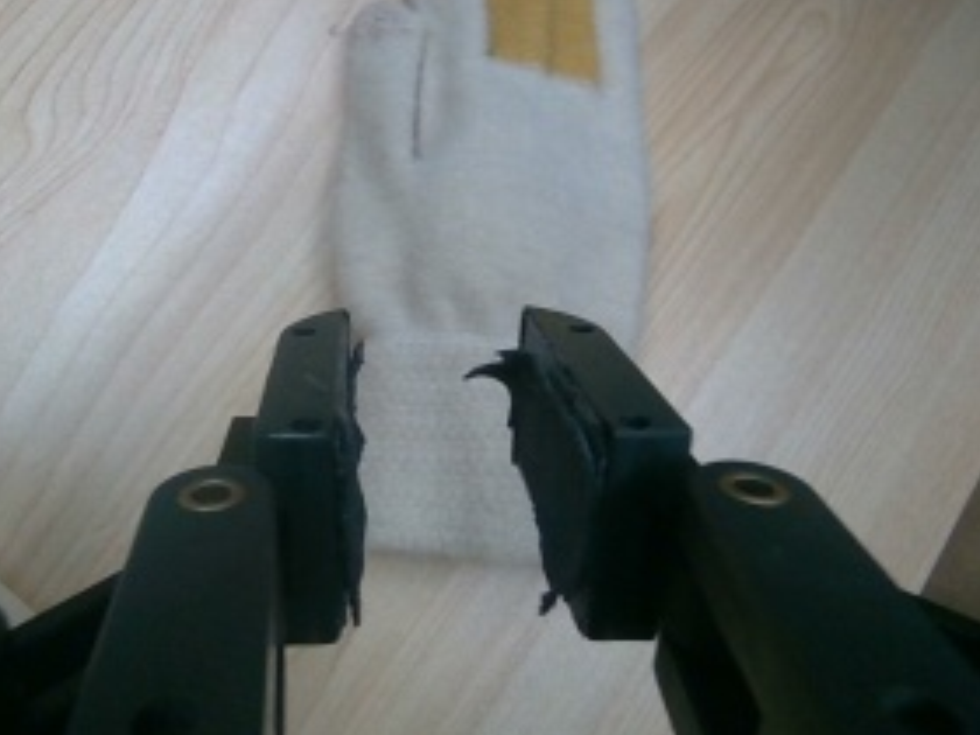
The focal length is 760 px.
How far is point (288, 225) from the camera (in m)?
0.216
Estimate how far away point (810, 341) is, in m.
0.227
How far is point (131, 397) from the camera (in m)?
0.200
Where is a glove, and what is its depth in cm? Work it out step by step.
Pixel: (491, 190)
Edge pixels: (337, 266), (642, 266)
Size in the image = 642 − 337 = 305 px
Actual size ≈ 8.7 cm
Distance from the camera = focal length × actual size / size in the image = 760 × 8.7 / 305 = 21.7 cm
